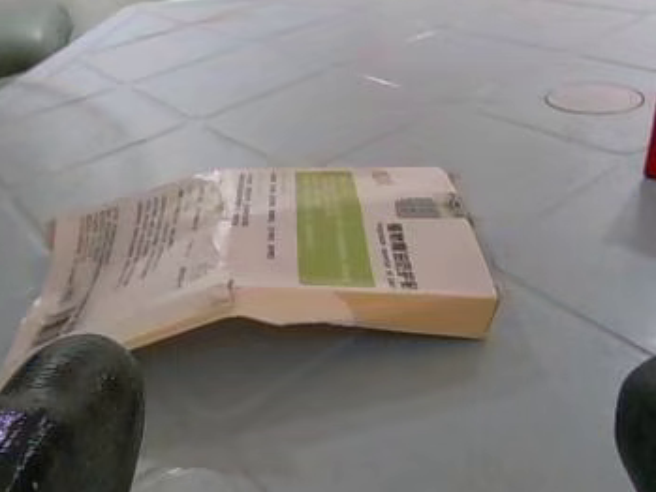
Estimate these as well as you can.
Let me know the depth of point 49,113.
A) 2.8 inches B) 10.2 inches C) 5.4 inches D) 19.4 inches
D
Please report the distance between the lens and point 247,179.
A) 11.6 inches B) 2.7 inches C) 24.0 inches D) 5.6 inches
A
How far away does point 258,466 sit from the point where this was shot?
A) 7.3 inches B) 3.7 inches C) 14.8 inches
A
How far is point 162,61 from where the picture was taken?
A) 42.3 inches B) 12.7 inches C) 6.9 inches D) 23.2 inches
D
Tell me the distance between point 247,179 and point 303,284.
A) 1.7 inches B) 3.4 inches
B
